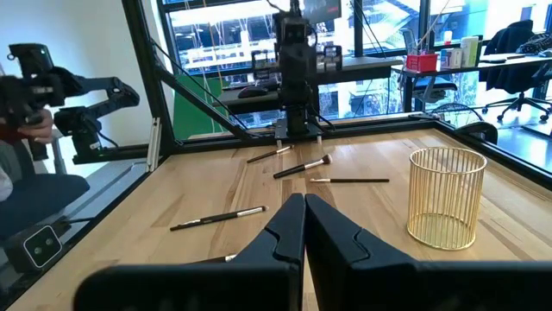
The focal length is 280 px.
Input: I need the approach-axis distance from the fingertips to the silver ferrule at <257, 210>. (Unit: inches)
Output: Approximately 11.8 in.
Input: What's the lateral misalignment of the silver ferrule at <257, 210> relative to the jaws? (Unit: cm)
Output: Close to 5.0 cm left.
